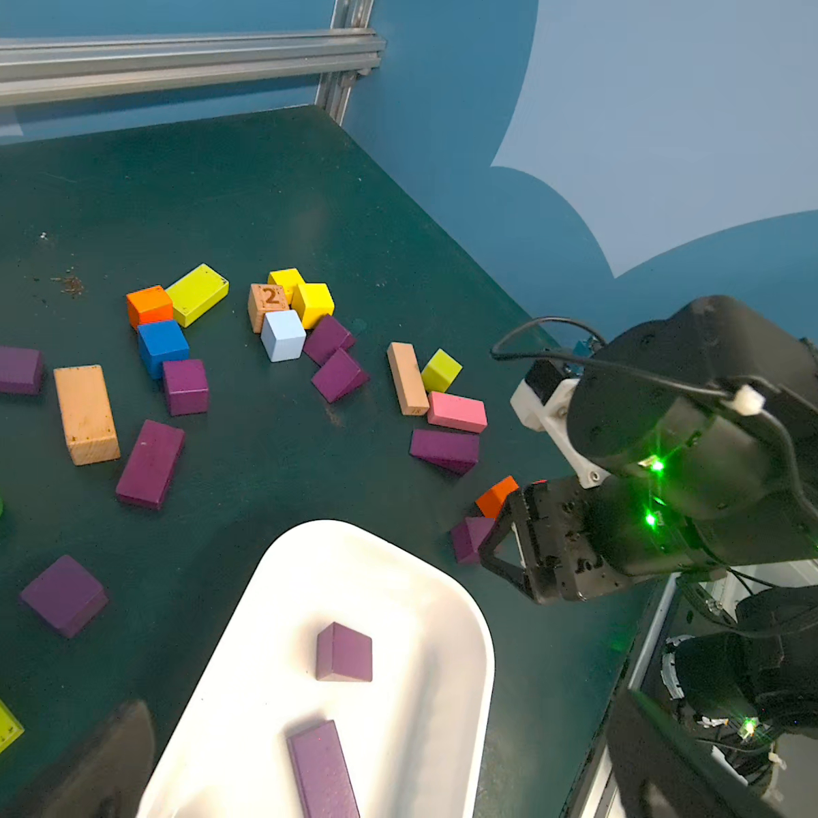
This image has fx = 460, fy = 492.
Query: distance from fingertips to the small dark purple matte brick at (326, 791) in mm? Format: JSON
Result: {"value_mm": 227}
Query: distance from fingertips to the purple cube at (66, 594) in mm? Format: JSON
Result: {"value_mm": 239}
